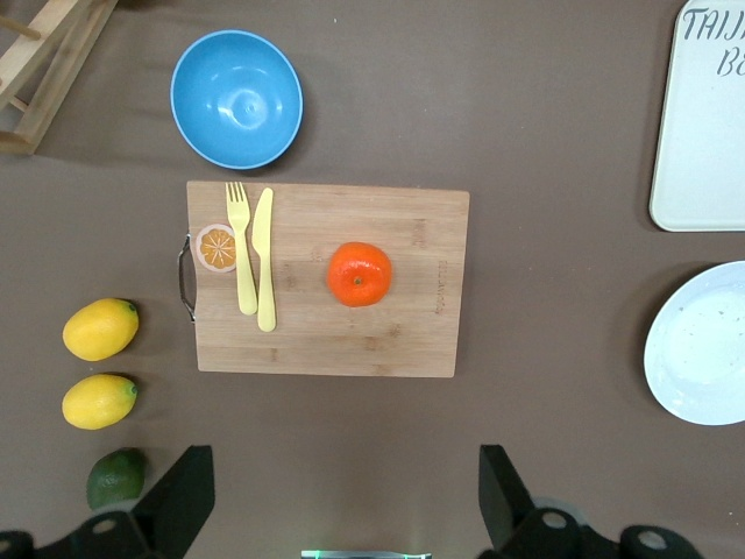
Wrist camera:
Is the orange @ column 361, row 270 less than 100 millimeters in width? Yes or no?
yes

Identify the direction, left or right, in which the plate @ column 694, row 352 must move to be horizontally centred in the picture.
left

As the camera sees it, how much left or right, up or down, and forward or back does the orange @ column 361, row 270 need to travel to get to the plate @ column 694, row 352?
443 millimeters right, 106 millimeters down, 108 millimeters forward

